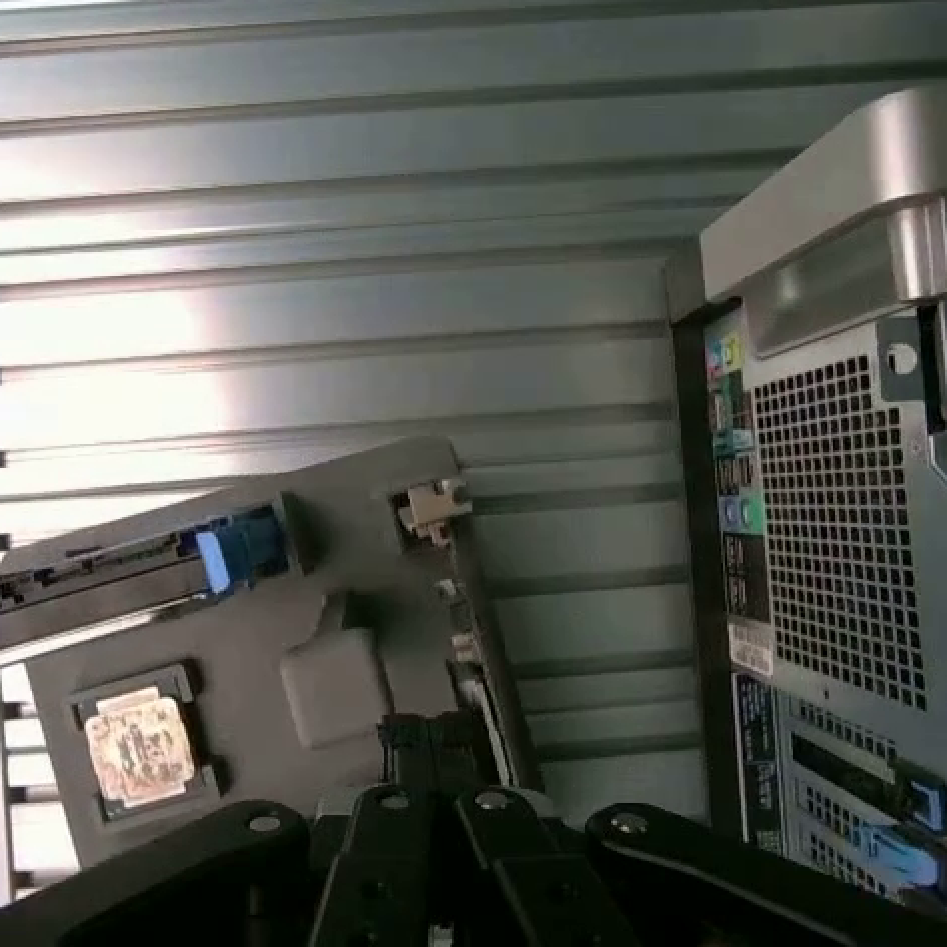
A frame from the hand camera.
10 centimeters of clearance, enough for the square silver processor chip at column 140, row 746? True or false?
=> True.
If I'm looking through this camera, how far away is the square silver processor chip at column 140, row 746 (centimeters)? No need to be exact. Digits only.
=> 35
